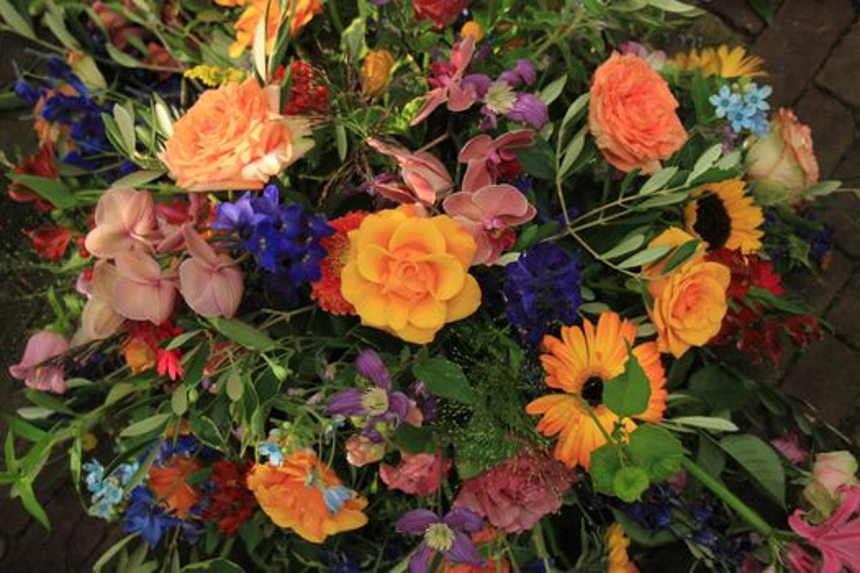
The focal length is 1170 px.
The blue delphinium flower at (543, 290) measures 51 mm across.
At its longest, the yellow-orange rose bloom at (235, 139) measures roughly 94 mm.
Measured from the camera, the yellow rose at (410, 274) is 714 mm away.
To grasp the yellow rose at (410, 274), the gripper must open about 86 mm.
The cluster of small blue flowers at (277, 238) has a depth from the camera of 715 mm.
